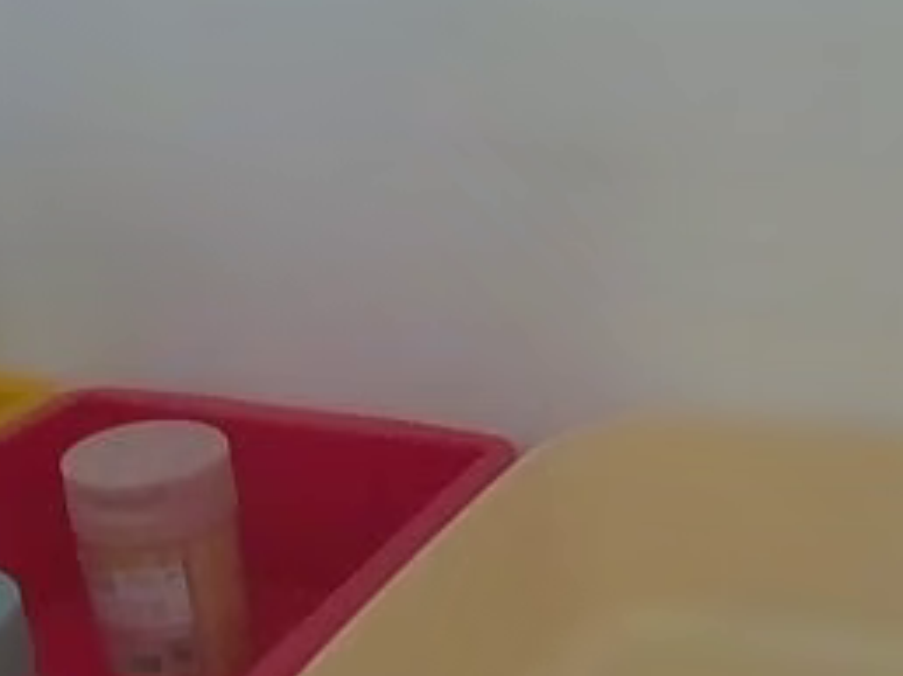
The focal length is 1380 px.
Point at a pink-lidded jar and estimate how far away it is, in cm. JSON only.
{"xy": [152, 488], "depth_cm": 39.9}
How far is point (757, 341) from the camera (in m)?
0.46
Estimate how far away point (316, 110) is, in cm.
46.3
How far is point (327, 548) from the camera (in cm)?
48.6
